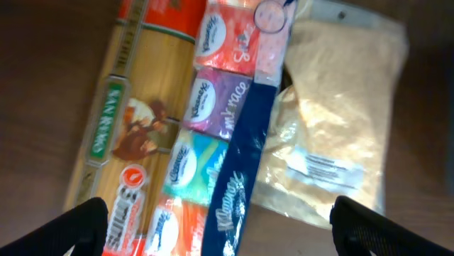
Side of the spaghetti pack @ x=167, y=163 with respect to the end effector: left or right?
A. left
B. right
A.
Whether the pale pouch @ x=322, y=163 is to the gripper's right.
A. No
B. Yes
B.
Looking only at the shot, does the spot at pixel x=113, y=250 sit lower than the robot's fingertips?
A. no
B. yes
B.
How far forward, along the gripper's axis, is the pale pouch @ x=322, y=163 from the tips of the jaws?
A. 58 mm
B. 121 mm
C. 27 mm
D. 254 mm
B.
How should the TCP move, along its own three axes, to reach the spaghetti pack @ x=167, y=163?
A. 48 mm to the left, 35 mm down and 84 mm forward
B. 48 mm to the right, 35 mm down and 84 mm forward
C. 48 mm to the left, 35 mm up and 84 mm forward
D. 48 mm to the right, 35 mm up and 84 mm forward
A.
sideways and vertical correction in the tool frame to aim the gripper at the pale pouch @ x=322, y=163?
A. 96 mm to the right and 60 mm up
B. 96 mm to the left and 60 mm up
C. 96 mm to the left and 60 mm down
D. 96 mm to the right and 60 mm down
D.
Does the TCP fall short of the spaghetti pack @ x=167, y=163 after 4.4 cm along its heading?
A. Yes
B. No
A.
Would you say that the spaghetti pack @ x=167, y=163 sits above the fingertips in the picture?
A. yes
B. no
A.
